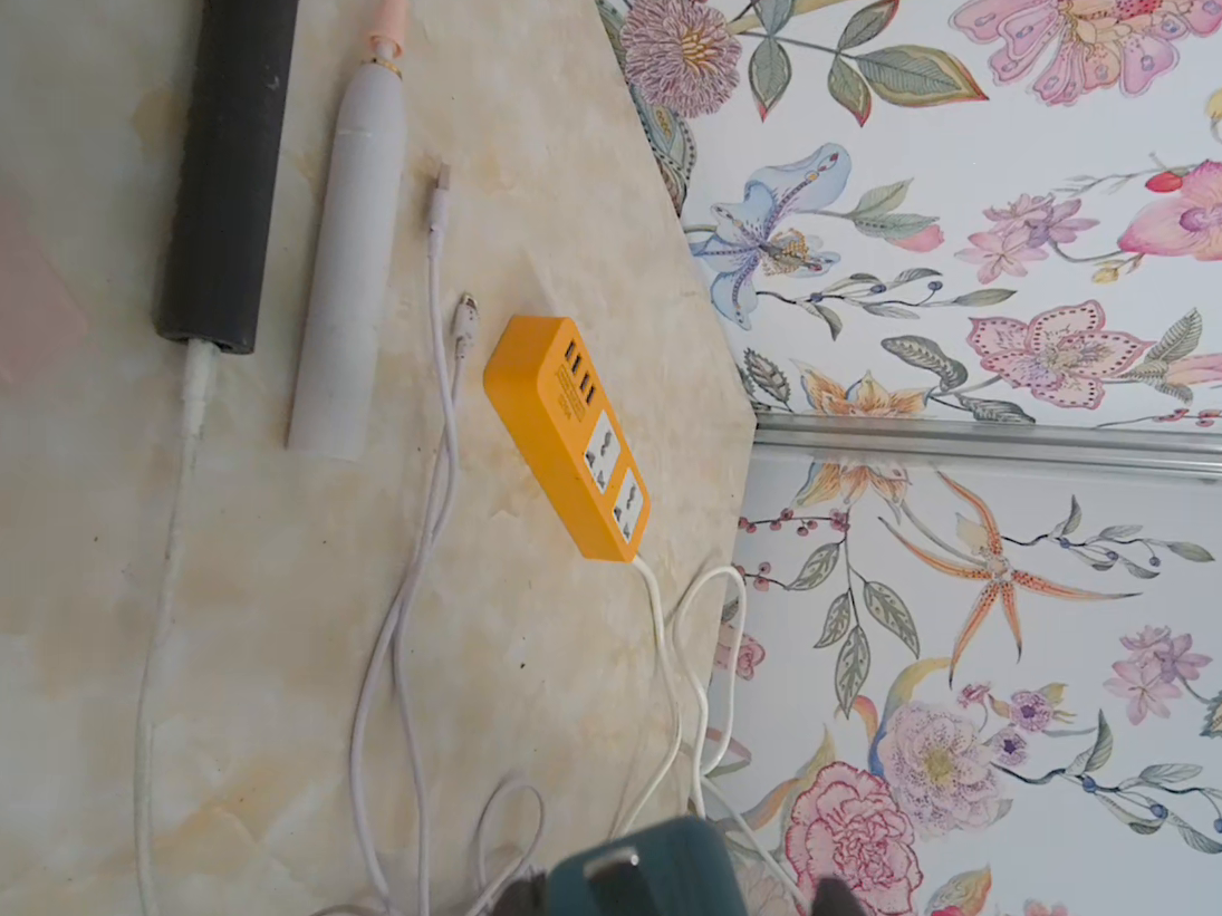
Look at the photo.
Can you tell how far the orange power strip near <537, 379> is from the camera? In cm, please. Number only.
35.8
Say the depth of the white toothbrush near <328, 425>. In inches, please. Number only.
10.1
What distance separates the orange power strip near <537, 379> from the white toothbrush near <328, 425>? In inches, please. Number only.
4.6
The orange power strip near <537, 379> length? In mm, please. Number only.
154
